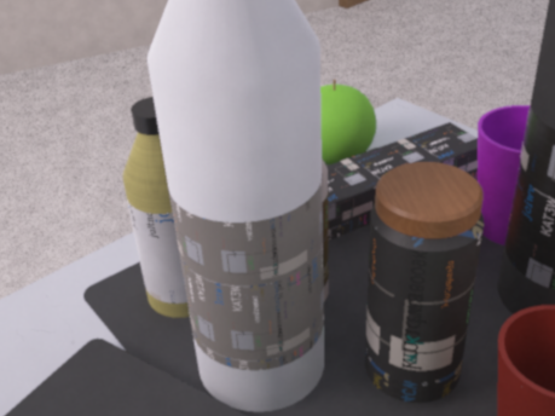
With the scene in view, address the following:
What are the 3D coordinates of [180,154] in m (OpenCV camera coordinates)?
(-0.049, -0.027, 0.362)

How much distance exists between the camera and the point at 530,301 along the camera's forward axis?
507 millimetres

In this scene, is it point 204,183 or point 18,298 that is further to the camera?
point 18,298

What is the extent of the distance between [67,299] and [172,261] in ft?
0.372

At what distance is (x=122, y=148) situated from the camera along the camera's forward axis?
2433 millimetres

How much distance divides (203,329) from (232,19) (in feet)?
0.651

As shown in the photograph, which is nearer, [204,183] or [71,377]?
[204,183]

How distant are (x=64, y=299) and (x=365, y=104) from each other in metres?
0.321

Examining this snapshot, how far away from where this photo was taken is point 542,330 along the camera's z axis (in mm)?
419

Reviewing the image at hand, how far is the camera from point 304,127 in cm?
36.0

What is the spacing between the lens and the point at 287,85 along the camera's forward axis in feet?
1.110

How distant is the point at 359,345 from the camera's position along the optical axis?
50.9 cm

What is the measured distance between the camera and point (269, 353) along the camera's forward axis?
1.423 feet

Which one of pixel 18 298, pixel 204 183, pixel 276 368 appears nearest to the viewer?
pixel 204 183

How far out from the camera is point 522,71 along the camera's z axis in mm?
2737

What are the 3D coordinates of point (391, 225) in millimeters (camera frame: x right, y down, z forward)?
(62, 10, 392)

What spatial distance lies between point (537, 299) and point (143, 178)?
11.13 inches

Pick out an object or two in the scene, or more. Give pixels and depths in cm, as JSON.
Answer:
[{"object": "jar", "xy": [421, 278], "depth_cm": 39.8}]
